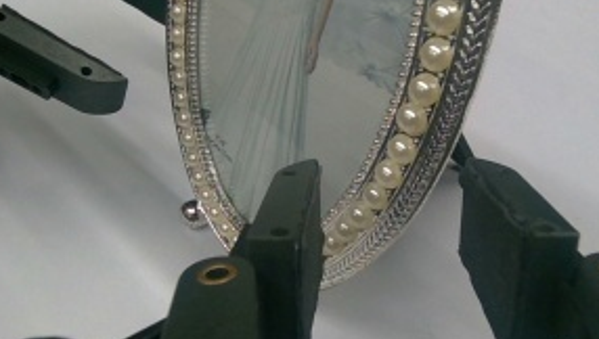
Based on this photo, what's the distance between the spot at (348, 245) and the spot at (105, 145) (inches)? 6.6 inches.
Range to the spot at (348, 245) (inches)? 4.6 inches.
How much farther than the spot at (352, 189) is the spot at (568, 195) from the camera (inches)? 3.8 inches.
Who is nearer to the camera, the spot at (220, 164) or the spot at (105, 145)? The spot at (220, 164).
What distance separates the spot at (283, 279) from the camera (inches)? 2.8 inches.
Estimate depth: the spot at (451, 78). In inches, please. 3.9 inches.
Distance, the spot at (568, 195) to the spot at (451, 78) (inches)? 5.5 inches.
